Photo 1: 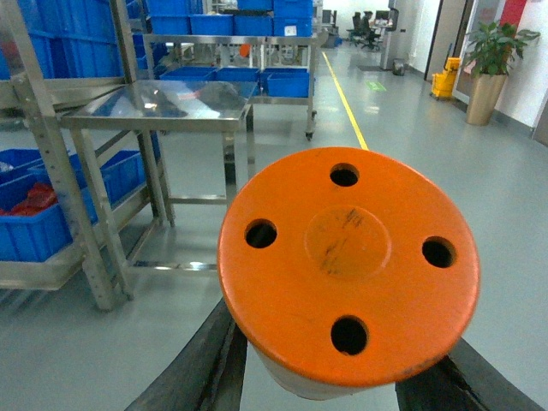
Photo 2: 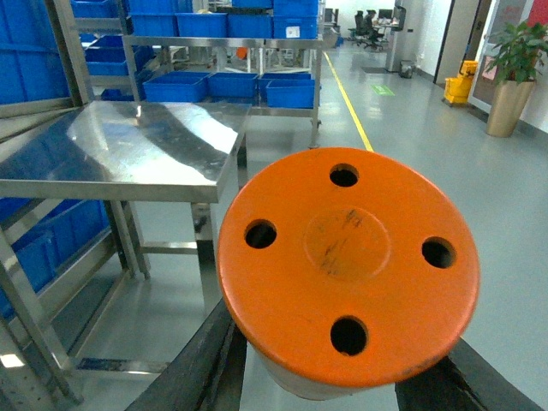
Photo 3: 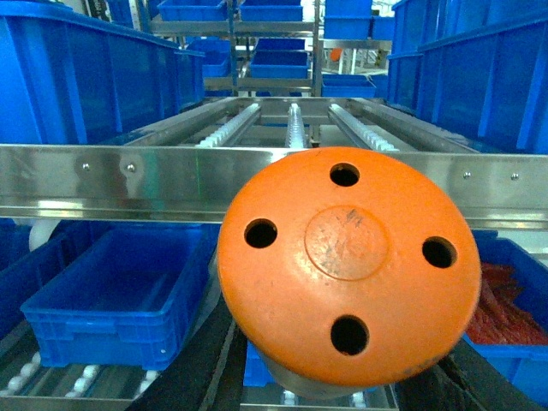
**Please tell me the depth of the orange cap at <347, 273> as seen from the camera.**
6 centimetres

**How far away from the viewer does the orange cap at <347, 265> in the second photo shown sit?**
6 centimetres

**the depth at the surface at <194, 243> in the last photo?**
110 centimetres

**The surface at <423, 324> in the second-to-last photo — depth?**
6 centimetres

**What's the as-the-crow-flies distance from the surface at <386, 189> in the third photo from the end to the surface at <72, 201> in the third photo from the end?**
126 centimetres

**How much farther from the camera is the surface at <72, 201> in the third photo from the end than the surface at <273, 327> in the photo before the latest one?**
105 centimetres

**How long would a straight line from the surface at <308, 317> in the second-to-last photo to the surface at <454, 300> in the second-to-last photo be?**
3 centimetres

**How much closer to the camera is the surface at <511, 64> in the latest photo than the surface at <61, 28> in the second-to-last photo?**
55 centimetres

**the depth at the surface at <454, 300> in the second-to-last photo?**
6 centimetres

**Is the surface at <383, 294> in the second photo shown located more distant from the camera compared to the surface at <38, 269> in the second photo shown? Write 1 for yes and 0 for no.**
0

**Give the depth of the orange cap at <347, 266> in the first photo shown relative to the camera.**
6 centimetres

